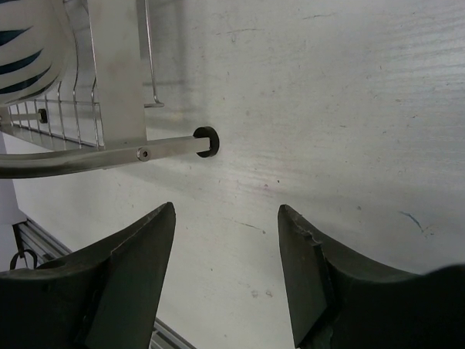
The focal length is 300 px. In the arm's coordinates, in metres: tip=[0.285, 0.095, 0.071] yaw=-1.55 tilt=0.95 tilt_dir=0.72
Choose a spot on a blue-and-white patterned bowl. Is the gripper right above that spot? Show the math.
Blue-and-white patterned bowl: at (33, 48)
Where the gripper would land: (291, 189)
Error right in the image ~ -0.117 m
Error up in the image ~ 0.084 m
Image right, in the arm's axes = (cos(yaw), sin(yaw)) = (cos(-1.55), sin(-1.55)) = (0.021, -1.000)
Image up, in the arm's axes = (-sin(yaw), cos(yaw)) = (1.000, 0.021)
Move = error right * image right + error up * image up = -0.117 * (0.021, -1.000) + 0.084 * (1.000, 0.021) = (0.082, 0.119) m
New position = tip + move = (0.285, 0.095) + (0.082, 0.119) = (0.367, 0.214) m
Length of the move = sqrt(0.082**2 + 0.119**2) = 0.145 m
Lined up (within 0.02 m)? 0.145 >= 0.02, so no
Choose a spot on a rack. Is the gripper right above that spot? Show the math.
Rack: at (109, 139)
Where the gripper would land: (291, 189)
Error right in the image ~ -0.081 m
Error up in the image ~ 0.032 m
Image right, in the arm's axes = (cos(yaw), sin(yaw)) = (cos(-1.55), sin(-1.55)) = (0.021, -1.000)
Image up, in the arm's axes = (-sin(yaw), cos(yaw)) = (1.000, 0.021)
Move = error right * image right + error up * image up = -0.081 * (0.021, -1.000) + 0.032 * (1.000, 0.021) = (0.030, 0.082) m
New position = tip + move = (0.285, 0.095) + (0.030, 0.082) = (0.315, 0.177) m
Length of the move = sqrt(0.030**2 + 0.082**2) = 0.087 m
Lined up (within 0.02 m)? 0.087 >= 0.02, so no
